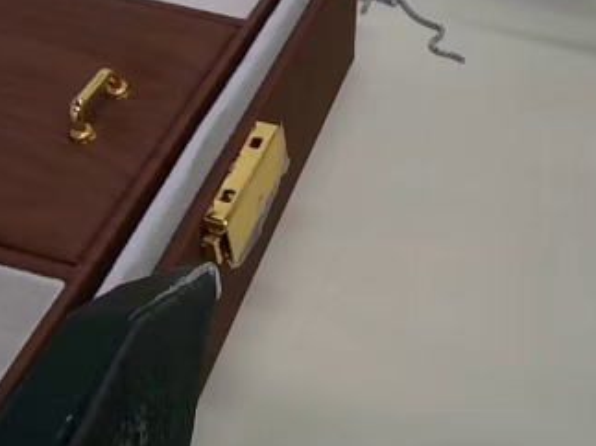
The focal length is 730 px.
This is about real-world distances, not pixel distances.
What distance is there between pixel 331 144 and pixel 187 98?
0.275ft

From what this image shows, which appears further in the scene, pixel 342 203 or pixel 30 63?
pixel 342 203

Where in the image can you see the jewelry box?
[279,128]

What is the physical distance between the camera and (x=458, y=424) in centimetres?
18.1

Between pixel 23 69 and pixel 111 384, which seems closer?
pixel 111 384

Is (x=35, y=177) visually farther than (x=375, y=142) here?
No

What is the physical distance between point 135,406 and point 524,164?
0.629 ft

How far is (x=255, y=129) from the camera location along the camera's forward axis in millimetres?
177

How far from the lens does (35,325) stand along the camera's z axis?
0.466 ft

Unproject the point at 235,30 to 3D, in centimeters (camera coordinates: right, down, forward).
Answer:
(-1.5, -4.9, 18.9)

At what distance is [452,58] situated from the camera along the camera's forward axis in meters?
0.276

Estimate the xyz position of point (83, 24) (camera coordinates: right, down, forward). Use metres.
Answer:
(-0.052, -0.049, 0.188)

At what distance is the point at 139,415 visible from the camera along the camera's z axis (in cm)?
7.5

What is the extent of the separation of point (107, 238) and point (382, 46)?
16.9cm

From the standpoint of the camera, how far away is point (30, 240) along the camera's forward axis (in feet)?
0.476

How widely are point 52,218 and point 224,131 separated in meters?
0.043

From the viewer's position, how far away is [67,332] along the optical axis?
76mm

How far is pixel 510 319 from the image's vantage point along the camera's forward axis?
200 mm
